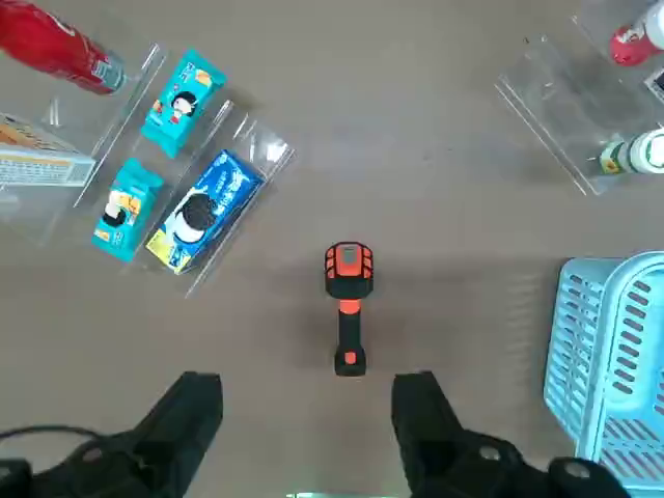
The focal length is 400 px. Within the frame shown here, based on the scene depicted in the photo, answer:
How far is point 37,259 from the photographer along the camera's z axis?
2.146 ft

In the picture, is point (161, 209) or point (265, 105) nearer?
point (161, 209)

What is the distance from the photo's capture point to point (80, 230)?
645 mm

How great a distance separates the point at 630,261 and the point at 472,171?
24.3cm

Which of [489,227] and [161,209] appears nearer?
[161,209]

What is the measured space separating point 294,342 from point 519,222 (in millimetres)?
408

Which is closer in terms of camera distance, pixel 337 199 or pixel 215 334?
pixel 337 199

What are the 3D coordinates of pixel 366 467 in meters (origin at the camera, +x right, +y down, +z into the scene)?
(0.055, 0.376, 0.700)

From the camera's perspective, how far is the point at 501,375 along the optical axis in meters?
0.665

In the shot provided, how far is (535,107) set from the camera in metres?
0.595

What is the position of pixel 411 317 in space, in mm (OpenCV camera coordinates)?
(124, 105, 653)

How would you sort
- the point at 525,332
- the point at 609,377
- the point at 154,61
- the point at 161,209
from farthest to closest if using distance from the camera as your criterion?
the point at 525,332 → the point at 154,61 → the point at 161,209 → the point at 609,377

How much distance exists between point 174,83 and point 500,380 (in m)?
0.655

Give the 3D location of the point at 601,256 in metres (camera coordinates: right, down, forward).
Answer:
(0.420, 0.006, 0.629)

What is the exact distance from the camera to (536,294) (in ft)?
2.102

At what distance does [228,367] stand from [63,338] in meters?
0.285

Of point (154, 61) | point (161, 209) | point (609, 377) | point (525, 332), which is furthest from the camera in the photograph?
point (525, 332)

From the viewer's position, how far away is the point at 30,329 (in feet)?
2.211

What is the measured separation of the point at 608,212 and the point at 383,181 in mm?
353

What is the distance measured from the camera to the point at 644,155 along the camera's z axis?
0.494 meters

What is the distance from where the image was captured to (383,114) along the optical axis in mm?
602

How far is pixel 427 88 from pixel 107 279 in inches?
23.30

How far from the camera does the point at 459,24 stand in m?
0.579
